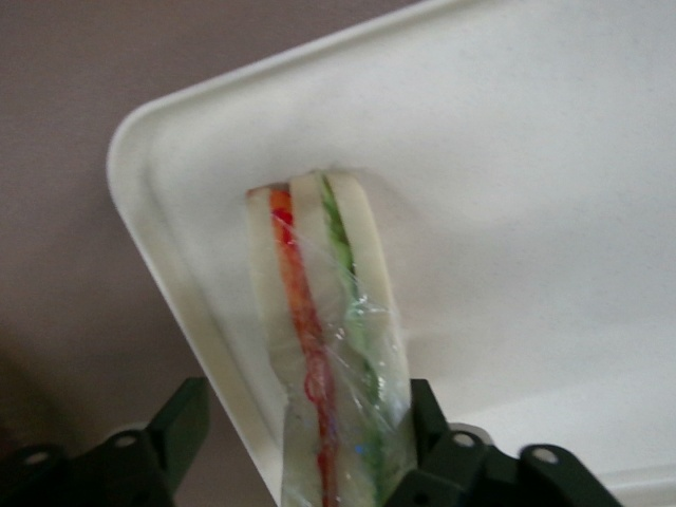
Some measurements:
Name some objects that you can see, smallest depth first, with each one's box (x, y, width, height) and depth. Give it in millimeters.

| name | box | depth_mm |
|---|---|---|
| wrapped sandwich | [247, 171, 168, 336] | 148 |
| white tray | [108, 0, 568, 506] | 164 |

